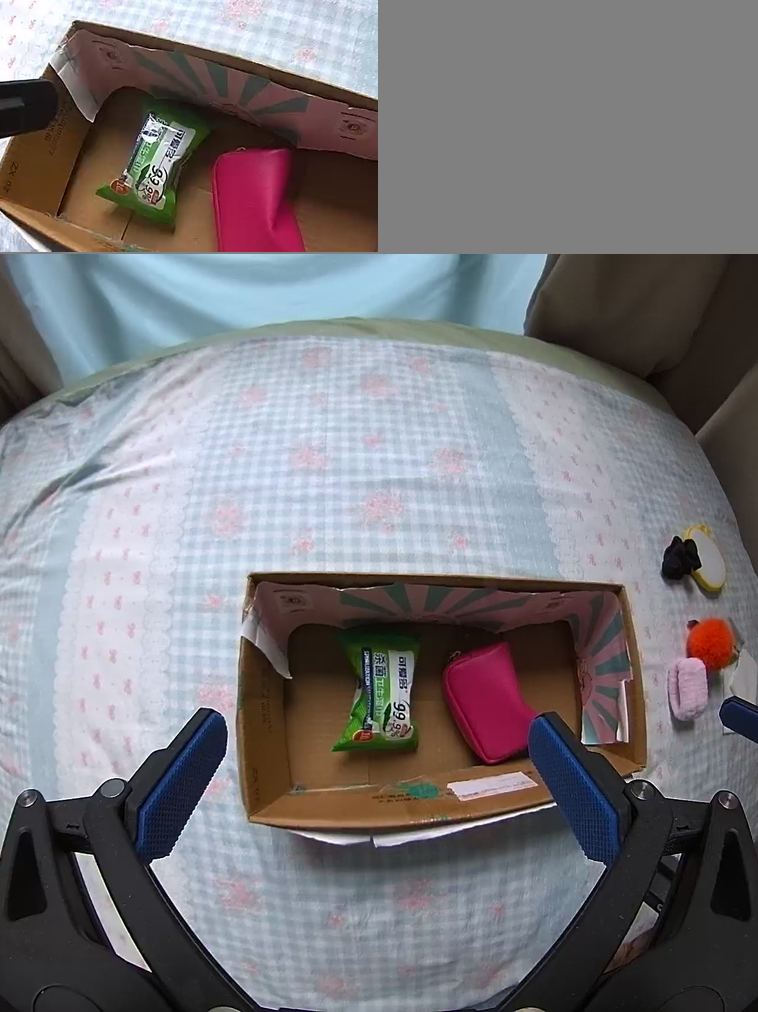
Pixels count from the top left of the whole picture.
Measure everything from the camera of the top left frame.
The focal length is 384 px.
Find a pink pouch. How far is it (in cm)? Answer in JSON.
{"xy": [253, 212], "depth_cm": 29.0}
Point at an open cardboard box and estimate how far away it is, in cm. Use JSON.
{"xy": [32, 182], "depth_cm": 30.2}
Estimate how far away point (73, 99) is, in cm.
32.6
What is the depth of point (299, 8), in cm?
40.0
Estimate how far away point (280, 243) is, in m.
0.278
